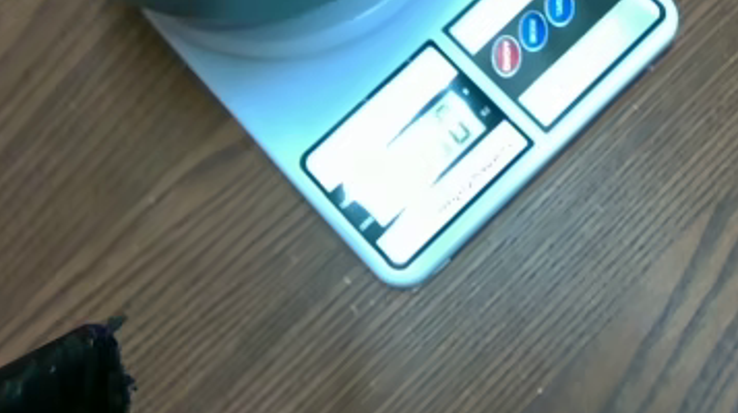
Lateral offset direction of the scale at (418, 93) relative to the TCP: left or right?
left

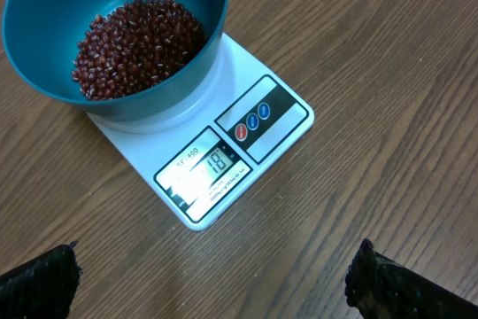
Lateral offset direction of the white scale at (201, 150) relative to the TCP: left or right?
left

